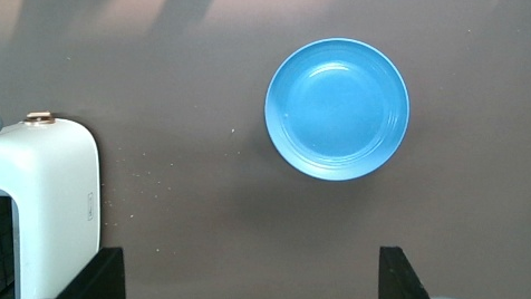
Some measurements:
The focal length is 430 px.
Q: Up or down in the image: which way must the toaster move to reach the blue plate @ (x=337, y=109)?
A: up
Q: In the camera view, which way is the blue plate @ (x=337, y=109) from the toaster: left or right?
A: right
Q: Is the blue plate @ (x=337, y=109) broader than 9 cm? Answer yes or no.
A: Yes
